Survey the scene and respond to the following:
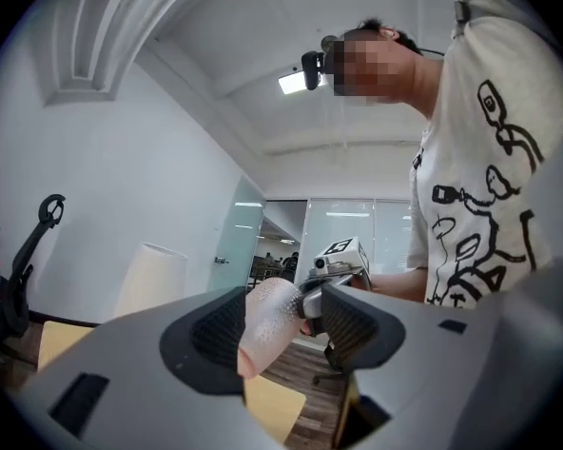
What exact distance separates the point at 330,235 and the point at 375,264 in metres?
0.785

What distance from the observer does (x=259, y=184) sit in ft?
9.296

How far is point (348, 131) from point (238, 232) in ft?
8.276

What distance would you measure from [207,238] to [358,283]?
6.109 feet

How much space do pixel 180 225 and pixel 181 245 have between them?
0.731 feet

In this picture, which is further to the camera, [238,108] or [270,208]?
[270,208]

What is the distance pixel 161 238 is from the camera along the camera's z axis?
119.0 cm

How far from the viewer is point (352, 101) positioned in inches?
62.01

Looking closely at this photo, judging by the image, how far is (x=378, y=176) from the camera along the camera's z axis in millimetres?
2078

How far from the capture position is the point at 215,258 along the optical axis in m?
1.817

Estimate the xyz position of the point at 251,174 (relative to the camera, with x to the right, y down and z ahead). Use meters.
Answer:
(-0.580, -0.974, 2.634)

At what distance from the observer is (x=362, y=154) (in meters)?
2.272

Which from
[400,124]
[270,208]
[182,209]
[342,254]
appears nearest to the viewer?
[342,254]

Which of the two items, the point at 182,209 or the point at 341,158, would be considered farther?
the point at 341,158

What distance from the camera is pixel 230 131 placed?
6.729 ft

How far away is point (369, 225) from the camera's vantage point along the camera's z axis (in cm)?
196.7

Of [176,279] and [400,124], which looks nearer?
[176,279]

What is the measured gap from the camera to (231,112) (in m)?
1.907

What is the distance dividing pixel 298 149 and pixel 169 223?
264.3cm

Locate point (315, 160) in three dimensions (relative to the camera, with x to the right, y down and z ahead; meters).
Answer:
(0.665, -1.267, 2.611)

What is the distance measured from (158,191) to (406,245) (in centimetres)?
312.4

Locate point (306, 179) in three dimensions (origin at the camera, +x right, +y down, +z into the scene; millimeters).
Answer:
(473, -854, 2577)

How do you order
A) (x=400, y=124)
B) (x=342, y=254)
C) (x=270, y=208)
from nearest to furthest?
(x=342, y=254)
(x=400, y=124)
(x=270, y=208)
